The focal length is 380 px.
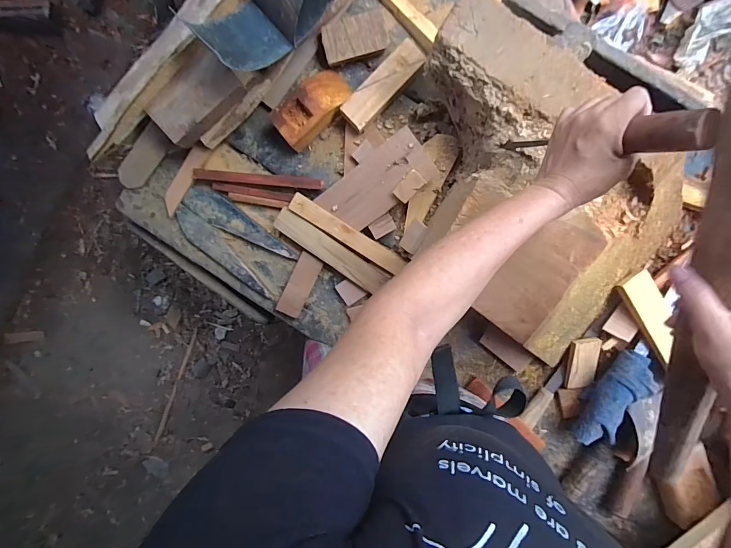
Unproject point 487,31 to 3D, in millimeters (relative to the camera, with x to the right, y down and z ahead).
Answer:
(151, -301, 466)

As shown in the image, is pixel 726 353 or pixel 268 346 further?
pixel 268 346

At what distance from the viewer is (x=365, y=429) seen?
21.4cm

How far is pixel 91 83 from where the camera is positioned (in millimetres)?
1132

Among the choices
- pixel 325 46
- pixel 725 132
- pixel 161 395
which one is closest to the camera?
pixel 725 132

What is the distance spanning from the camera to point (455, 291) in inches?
13.02

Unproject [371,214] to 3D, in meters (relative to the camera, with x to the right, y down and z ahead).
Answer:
(0.010, -0.099, 0.627)

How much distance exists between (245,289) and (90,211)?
901mm

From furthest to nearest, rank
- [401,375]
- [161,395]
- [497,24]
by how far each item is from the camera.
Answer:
[161,395]
[497,24]
[401,375]

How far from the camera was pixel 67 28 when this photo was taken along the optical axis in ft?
3.590

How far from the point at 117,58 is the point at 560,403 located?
147.2 cm

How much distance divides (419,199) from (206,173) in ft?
1.186

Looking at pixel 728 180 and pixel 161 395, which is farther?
pixel 161 395

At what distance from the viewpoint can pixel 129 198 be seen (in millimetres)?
653

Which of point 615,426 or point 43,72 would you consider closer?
point 615,426

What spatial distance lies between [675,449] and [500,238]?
29.9 centimetres

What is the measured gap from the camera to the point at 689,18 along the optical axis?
1.045 meters

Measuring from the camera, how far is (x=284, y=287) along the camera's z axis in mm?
669

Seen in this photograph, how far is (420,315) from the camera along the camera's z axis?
12.52 inches

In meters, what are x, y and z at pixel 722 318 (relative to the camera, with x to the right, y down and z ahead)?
(0.299, 0.037, 0.316)

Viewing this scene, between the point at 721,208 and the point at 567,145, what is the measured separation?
13.4 centimetres

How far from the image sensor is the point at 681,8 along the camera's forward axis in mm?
1046

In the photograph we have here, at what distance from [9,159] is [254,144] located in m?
1.083
